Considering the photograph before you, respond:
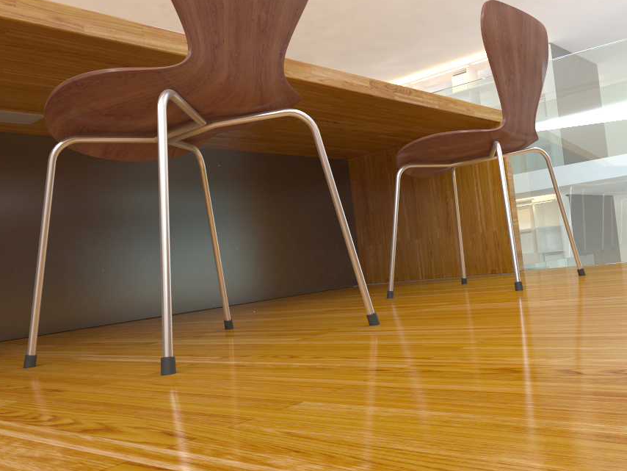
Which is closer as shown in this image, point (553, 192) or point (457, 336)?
point (457, 336)

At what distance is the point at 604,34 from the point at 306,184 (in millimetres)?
7677

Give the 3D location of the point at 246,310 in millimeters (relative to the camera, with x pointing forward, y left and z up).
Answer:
(1897, 196, -219)

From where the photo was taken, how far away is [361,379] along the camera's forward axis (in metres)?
0.59

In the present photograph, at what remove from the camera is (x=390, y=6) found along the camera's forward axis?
23.6ft

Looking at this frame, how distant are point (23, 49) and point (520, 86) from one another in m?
1.15

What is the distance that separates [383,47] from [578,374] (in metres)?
8.27

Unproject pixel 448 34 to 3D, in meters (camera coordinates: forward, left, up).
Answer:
(8.06, -1.65, 2.47)

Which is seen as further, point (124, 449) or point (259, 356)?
point (259, 356)

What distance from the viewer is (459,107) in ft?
7.18

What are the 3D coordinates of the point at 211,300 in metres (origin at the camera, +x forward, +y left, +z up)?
(2.23, 0.35, -0.22)

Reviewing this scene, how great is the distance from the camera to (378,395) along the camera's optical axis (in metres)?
0.51

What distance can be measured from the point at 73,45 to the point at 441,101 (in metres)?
1.24

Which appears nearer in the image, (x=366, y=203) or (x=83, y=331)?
(x=83, y=331)

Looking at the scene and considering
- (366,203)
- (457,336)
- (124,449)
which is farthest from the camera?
(366,203)

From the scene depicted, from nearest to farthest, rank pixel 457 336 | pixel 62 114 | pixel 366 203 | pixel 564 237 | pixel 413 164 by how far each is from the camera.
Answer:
1. pixel 457 336
2. pixel 62 114
3. pixel 413 164
4. pixel 564 237
5. pixel 366 203

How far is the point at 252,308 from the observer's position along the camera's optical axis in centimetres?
198

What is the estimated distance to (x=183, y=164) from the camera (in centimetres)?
221

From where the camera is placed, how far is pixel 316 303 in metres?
1.84

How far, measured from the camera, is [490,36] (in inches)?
61.0

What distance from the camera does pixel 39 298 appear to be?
1004 millimetres

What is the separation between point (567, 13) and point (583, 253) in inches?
252

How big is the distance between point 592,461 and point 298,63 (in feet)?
4.59
